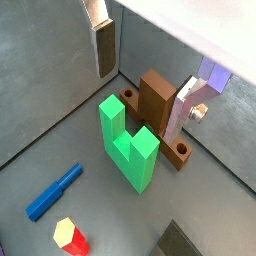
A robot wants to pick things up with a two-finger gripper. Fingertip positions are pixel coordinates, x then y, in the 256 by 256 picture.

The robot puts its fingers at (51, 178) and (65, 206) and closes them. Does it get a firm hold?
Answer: Yes

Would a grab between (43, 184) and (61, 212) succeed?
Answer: Yes

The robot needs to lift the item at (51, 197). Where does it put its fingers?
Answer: [[50, 175], [60, 218]]

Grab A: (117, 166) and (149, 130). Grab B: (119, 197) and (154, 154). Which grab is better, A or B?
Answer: A

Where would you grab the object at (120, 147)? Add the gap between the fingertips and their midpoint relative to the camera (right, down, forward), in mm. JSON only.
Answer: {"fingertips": [[113, 163], [149, 128]], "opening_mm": 77, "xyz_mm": [12, 19, 251]}

